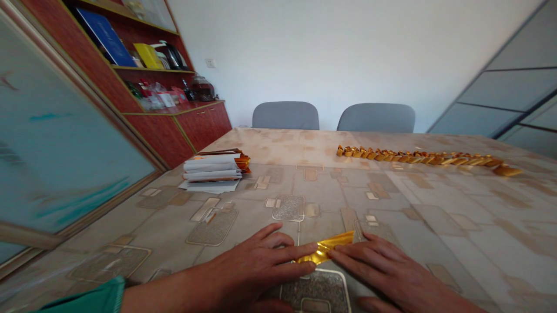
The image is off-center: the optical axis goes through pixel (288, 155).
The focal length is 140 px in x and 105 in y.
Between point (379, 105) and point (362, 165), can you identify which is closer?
point (362, 165)

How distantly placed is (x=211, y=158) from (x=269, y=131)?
1.482 feet

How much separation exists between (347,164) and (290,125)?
510 millimetres

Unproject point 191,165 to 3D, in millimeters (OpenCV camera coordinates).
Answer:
(-238, 34, 336)

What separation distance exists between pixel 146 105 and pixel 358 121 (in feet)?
4.929

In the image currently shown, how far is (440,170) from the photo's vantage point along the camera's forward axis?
43.6 centimetres

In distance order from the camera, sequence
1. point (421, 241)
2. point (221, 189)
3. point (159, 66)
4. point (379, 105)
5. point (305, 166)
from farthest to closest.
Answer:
1. point (159, 66)
2. point (379, 105)
3. point (305, 166)
4. point (221, 189)
5. point (421, 241)

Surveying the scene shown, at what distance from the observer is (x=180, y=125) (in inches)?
42.67

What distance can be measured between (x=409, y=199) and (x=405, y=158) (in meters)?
0.215

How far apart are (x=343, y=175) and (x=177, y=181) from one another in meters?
0.468

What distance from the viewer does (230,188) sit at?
35.2cm

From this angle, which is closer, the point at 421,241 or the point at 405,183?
the point at 421,241

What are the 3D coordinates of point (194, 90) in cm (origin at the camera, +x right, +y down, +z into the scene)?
(-100.1, -90.9, 145.4)

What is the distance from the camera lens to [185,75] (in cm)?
141.8

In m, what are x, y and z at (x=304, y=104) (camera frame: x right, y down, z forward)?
(0.089, -0.393, 0.814)

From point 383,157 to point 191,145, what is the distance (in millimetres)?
1382

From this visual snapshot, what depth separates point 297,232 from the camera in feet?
0.836

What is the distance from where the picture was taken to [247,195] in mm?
333

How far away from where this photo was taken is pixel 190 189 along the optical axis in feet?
1.141

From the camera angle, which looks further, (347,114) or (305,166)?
(347,114)

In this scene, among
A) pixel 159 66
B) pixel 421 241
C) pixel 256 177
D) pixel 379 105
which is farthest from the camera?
pixel 159 66

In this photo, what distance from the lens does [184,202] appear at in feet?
1.037

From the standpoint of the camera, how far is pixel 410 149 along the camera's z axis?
1.823ft
